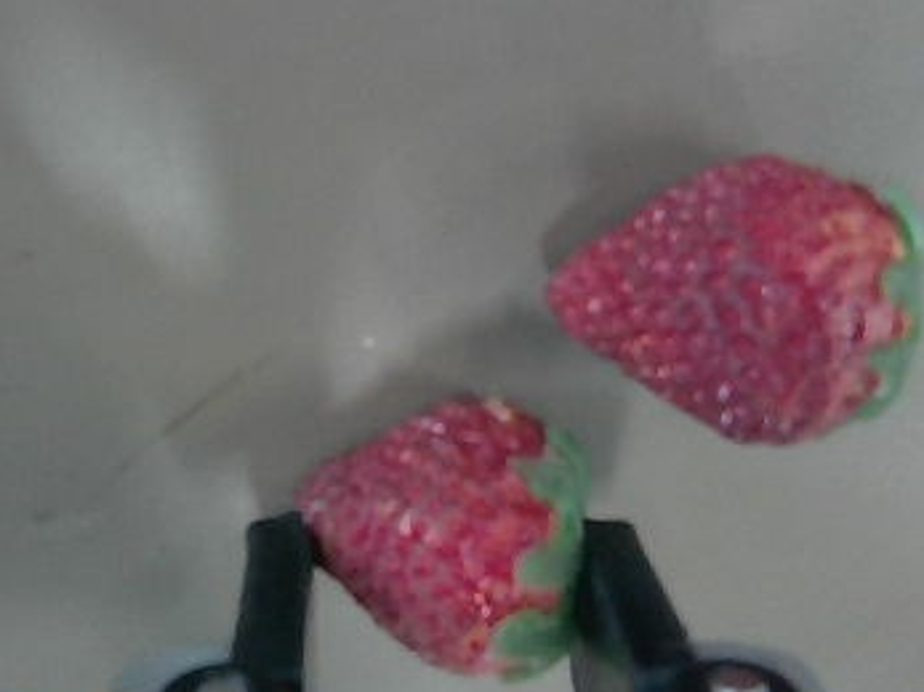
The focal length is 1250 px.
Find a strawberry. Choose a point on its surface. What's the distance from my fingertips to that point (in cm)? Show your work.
Where the fingertips would meet: pixel (446, 593), depth ≈ 15.9 cm
Strawberry: pixel (757, 294), depth ≈ 12.5 cm
Ahead = object depth - fingertip depth = 12.5 - 15.9 = -3.4 cm
Right of the fingertips ≈ 2.9 cm
Down from the fingertips ≈ -3.8 cm
Straight-line distance = √(ahead² + right² + down²) = √((-3.4)² + 2.9² + (-3.8)²) = 5.9 cm
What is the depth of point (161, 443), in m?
0.147
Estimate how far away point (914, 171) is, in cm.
15.2
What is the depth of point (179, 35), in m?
0.119
